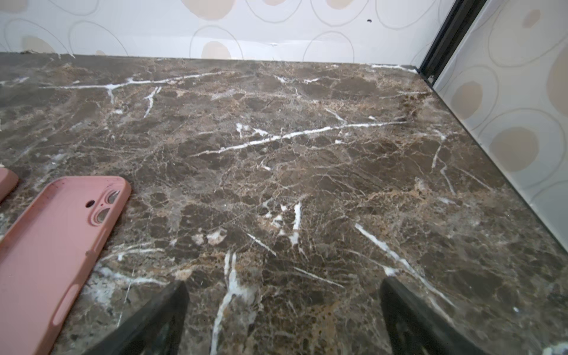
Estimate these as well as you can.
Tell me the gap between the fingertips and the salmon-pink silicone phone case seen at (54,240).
198mm
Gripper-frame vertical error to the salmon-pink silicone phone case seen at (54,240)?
down 30mm
